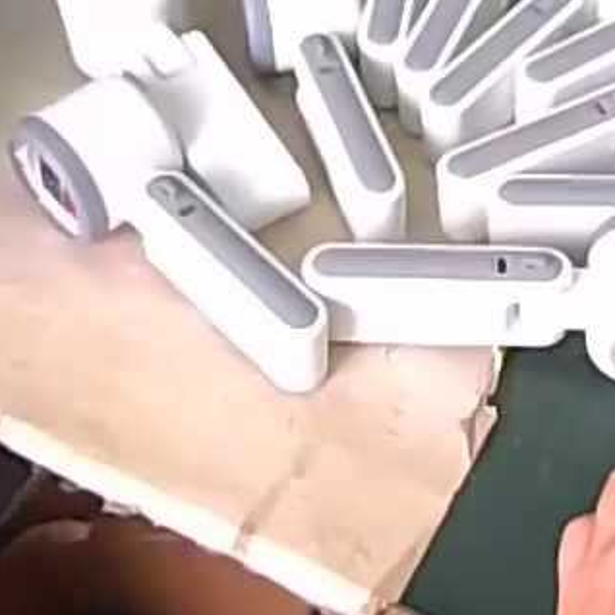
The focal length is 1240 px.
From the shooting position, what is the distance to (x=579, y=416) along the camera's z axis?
487 mm

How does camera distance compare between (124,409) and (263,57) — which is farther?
(263,57)

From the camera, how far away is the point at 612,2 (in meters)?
0.58

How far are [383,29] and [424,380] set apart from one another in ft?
0.57

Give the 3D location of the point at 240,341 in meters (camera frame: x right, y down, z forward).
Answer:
(-0.027, 0.014, 0.514)

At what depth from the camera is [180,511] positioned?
0.48m

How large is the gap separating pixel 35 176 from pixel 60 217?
20 millimetres

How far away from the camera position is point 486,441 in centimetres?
48.3

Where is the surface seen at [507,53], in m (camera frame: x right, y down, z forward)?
(0.091, -0.115, 0.555)

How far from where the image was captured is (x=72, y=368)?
0.52m

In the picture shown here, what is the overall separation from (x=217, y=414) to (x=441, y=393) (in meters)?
0.09

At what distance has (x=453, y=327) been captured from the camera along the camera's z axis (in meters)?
0.49

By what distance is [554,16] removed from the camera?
22.17 inches

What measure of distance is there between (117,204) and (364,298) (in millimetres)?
116

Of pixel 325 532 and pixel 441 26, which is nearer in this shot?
pixel 325 532

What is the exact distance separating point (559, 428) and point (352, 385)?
0.276 feet

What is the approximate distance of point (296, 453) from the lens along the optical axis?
485 millimetres

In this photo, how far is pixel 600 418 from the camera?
0.49 metres

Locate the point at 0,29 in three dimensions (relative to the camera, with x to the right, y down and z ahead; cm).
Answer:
(-15.9, -14.5, 66.8)

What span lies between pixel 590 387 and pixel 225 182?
17.7cm

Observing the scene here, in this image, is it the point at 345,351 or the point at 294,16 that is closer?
the point at 345,351
